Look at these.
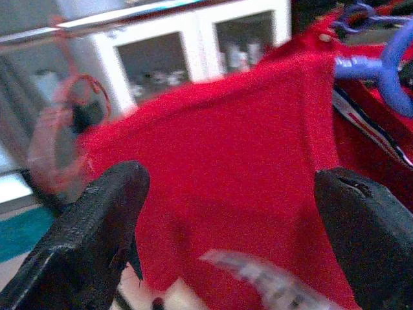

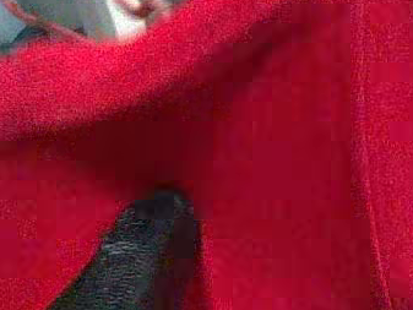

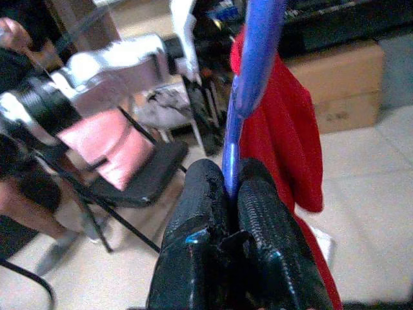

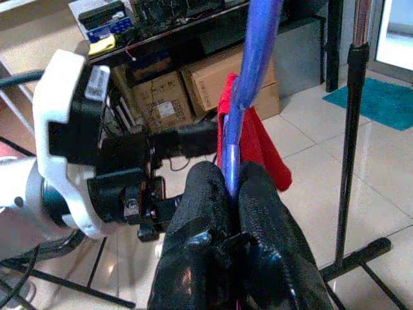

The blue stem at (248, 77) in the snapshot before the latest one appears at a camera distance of 6.6 cm.
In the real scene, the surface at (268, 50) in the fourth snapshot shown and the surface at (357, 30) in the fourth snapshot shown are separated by 48.2 cm, point to point.
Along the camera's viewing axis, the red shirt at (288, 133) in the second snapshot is 8.2 cm out.
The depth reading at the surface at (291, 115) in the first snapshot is 12.1 cm.
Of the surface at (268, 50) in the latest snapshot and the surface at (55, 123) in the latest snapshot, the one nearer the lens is the surface at (268, 50) in the latest snapshot.
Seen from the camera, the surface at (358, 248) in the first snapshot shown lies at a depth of 7.1 cm.
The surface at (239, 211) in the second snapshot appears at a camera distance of 9.6 cm.
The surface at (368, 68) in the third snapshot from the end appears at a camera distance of 6.5 cm.
